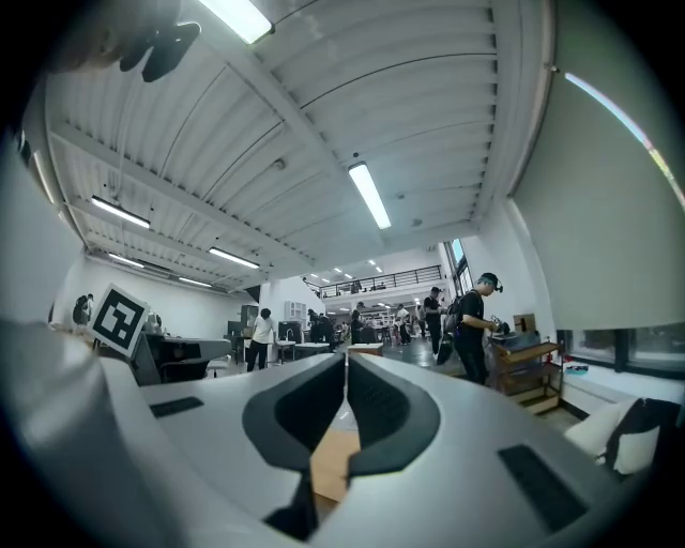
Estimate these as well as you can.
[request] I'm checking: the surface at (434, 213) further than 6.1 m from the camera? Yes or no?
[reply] no
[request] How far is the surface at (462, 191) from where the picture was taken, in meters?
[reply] 1.994
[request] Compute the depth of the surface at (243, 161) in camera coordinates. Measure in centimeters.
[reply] 141.5
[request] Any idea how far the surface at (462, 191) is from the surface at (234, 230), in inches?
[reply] 145.3
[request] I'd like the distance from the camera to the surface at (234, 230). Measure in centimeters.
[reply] 234.8
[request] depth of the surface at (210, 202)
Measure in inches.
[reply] 73.6
